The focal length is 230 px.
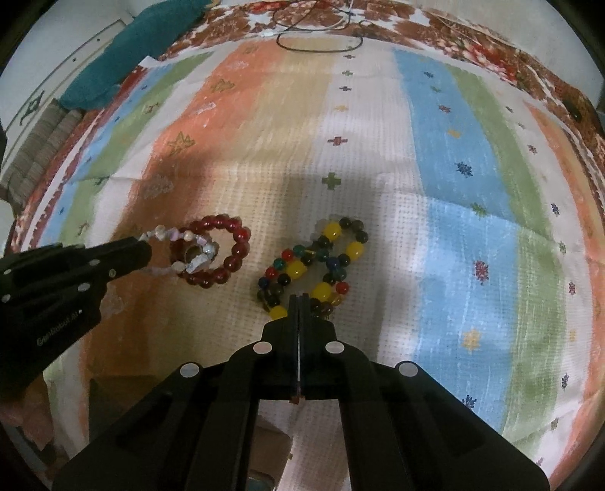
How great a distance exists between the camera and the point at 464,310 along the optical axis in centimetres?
14.8

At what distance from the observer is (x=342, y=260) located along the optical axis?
0.171m

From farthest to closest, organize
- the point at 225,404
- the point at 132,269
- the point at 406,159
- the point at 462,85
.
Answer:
1. the point at 462,85
2. the point at 406,159
3. the point at 132,269
4. the point at 225,404

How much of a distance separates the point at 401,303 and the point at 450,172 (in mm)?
146

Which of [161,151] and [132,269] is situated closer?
[132,269]

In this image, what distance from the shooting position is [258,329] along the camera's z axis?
163 mm

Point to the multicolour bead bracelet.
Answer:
[314, 264]

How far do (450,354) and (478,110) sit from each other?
0.350m

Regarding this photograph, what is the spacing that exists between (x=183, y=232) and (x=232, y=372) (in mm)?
164

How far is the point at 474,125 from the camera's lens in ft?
0.727

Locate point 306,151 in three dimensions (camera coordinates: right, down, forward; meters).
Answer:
(0.005, -0.093, 0.213)

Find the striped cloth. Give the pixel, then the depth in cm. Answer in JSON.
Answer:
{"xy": [454, 170], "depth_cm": 19.5}

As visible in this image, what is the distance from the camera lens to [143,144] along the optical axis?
0.831ft

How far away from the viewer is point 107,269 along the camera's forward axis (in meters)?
0.093

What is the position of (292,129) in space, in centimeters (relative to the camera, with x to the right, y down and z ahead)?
(-1.1, -12.7, 22.9)

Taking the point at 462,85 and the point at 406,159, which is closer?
the point at 406,159

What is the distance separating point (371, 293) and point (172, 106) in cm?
38.8

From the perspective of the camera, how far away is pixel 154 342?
0.160 metres

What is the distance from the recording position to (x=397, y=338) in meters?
0.148
